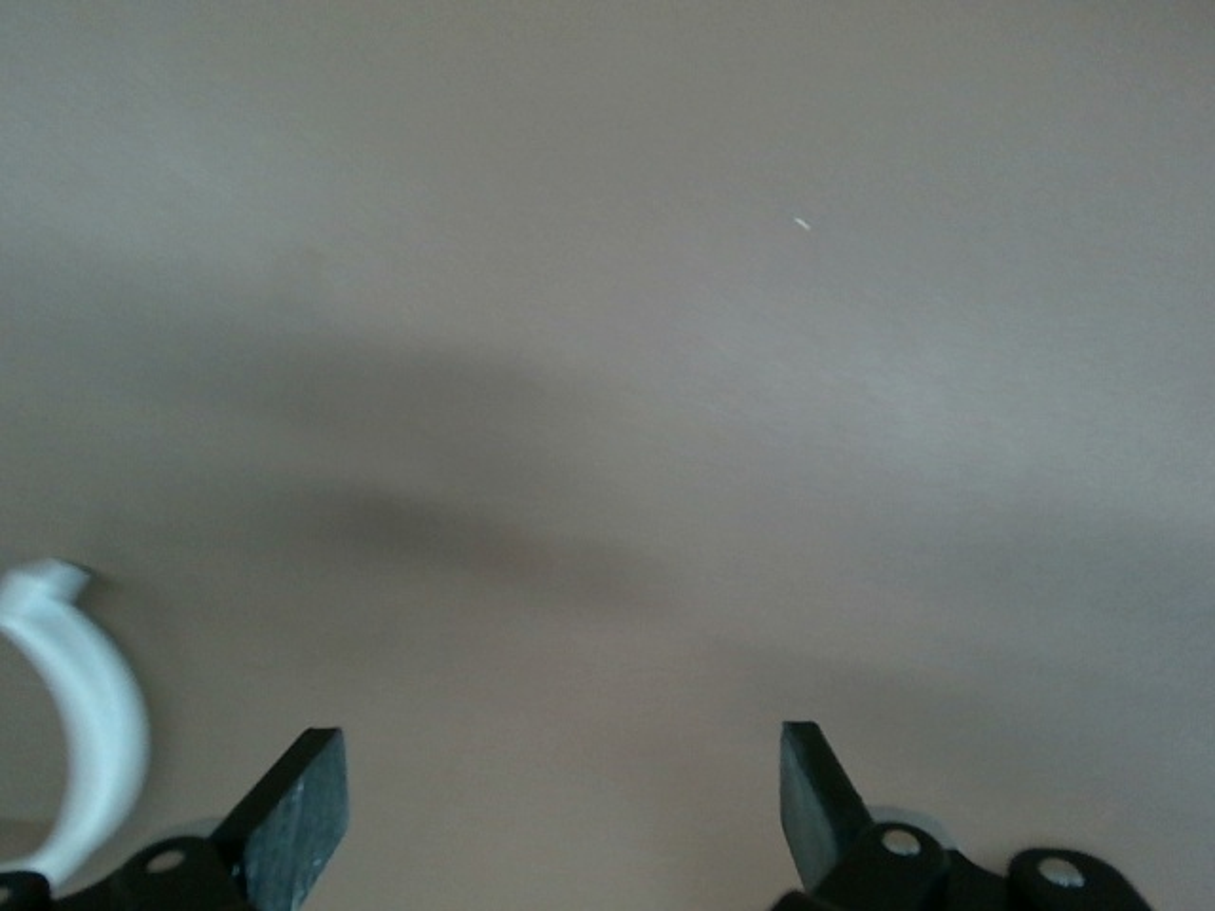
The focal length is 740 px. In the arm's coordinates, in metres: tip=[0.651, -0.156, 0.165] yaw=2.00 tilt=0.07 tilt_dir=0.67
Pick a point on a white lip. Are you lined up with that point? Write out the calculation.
White lip: at (90, 682)
Going straight down, the gripper lands at: (585, 542)
Offset right in the image ~ -0.224 m
Offset up in the image ~ -0.056 m
Image right, in the arm's axes = (cos(yaw), sin(yaw)) = (cos(2.00), sin(2.00)) = (-0.416, 0.909)
Image up, in the arm's axes = (-sin(yaw), cos(yaw)) = (-0.909, -0.416)
Move = offset right * image right + offset up * image up = -0.224 * (-0.416, 0.909) + (-0.056) * (-0.909, -0.416) = (0.144, -0.180) m
New position = tip + move = (0.651, -0.156) + (0.144, -0.180) = (0.795, -0.336) m
Length of the move = sqrt(0.144**2 + (-0.180)**2) = 0.231 m
Lined up (within 0.02 m)? 0.231 >= 0.02, so no
